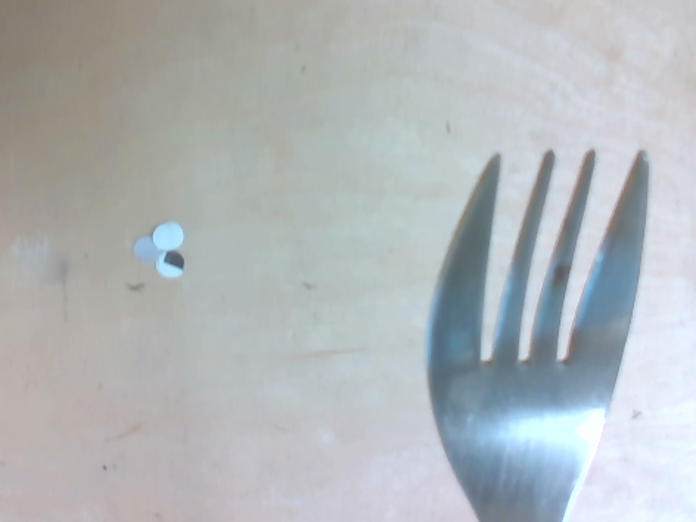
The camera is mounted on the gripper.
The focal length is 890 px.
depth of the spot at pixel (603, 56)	0.261 meters.
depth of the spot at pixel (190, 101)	0.254 meters.
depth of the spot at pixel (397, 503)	0.271 meters.
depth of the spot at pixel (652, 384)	0.274 meters.
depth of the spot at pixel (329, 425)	0.267 meters.
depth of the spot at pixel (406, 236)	0.263 meters.
